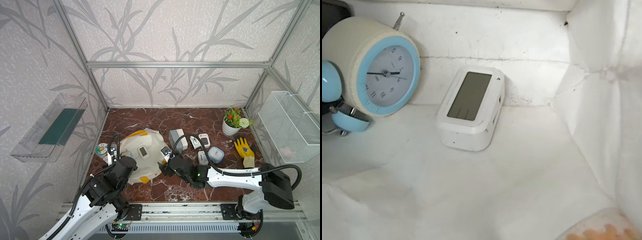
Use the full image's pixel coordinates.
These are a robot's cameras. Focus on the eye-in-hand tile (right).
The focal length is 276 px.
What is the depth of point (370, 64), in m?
0.242
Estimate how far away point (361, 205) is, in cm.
18.3
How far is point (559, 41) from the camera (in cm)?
33.2
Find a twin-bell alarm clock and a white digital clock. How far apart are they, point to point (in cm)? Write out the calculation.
Twin-bell alarm clock: at (379, 70), depth ≈ 25.3 cm
White digital clock: at (471, 106), depth ≈ 27.0 cm
Gap in the image plane ≈ 8.7 cm
Depth gap = 27.0 - 25.3 = 1.7 cm
Straight-line distance = √(gap in the image plane² + depth gap²) = √(8.7² + 1.7²) = 8.9 cm
